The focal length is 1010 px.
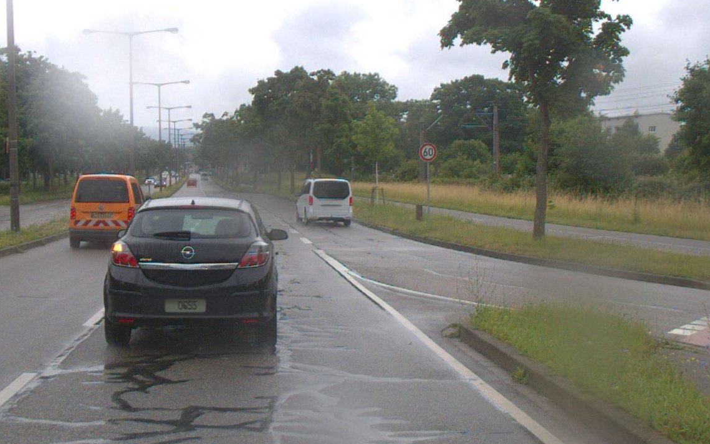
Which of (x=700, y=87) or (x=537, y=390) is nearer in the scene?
(x=537, y=390)

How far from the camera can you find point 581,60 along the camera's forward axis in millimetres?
25450

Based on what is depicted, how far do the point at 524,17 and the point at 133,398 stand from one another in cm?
2098

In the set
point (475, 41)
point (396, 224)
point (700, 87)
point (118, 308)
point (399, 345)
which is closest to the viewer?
point (118, 308)

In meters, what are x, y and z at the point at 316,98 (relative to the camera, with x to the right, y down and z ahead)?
(-2.76, -8.48, 72.11)

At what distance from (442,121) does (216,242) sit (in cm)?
2572

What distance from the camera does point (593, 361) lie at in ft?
26.1

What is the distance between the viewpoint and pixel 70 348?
28.3ft

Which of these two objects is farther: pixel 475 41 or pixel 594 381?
pixel 475 41

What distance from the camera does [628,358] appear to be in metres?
8.18

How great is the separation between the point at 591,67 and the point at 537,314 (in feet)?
51.7

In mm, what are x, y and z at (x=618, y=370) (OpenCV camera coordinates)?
(1898, 1018, 7479)

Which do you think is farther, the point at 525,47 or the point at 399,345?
the point at 525,47

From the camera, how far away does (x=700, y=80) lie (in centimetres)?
5774

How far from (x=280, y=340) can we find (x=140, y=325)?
1238 millimetres

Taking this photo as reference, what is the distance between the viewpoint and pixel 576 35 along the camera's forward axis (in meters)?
25.2

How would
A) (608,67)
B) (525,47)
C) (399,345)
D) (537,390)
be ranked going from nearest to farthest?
1. (537,390)
2. (399,345)
3. (525,47)
4. (608,67)

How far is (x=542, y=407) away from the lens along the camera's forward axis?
7248mm

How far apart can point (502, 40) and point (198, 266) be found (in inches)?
688

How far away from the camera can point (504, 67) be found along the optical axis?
89.1 ft

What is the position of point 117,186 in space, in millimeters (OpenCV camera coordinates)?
(-5674, -794, 23735)

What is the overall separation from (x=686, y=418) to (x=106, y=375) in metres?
4.64

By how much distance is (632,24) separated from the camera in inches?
1027
